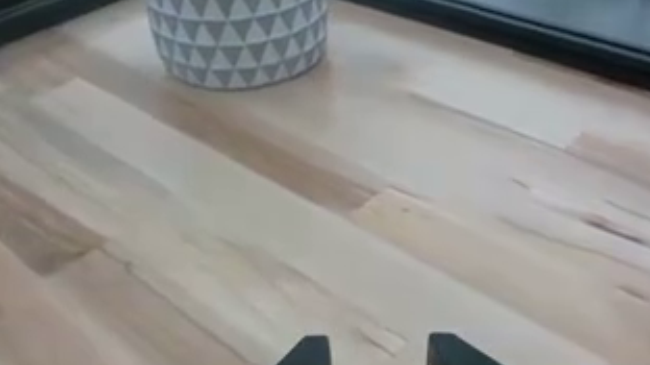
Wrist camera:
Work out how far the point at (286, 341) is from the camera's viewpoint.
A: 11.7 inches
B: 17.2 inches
A
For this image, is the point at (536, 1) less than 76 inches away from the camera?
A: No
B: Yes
A
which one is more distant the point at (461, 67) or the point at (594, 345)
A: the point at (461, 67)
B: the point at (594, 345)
A
